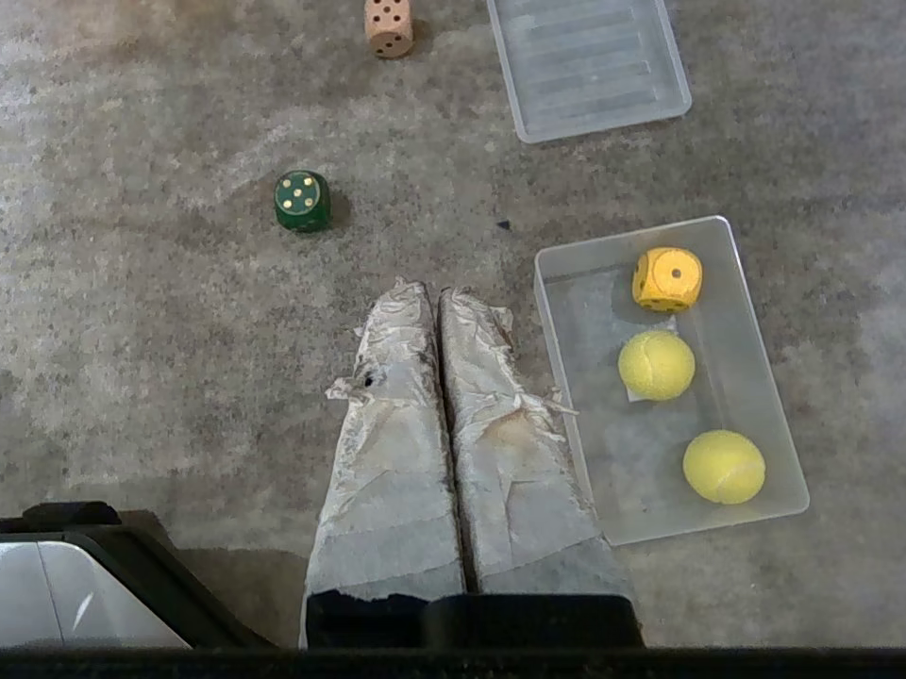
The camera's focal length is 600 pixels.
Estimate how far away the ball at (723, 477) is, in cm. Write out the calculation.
Real size: about 6.5 cm
Opposite edges: (723, 430), (723, 504)
Apparent size = 504 - 430 = 74 px
Depth = focal length * real size / apparent size = 600 * 6.5 / 74 = 52.7 cm
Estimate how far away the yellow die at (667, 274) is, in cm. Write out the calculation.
Real size: about 6.4 cm
Opposite edges: (667, 247), (667, 312)
Apparent size = 312 - 247 = 65 px
Depth = focal length * real size / apparent size = 600 * 6.4 / 65 = 59.1 cm
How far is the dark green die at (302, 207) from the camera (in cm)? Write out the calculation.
Real size: about 6.3 cm
Opposite edges: (302, 170), (302, 232)
Apparent size = 232 - 170 = 62 px
Depth = focal length * real size / apparent size = 600 * 6.3 / 62 = 61.0 cm
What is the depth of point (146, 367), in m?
0.649
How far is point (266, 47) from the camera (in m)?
0.700
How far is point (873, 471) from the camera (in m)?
0.573
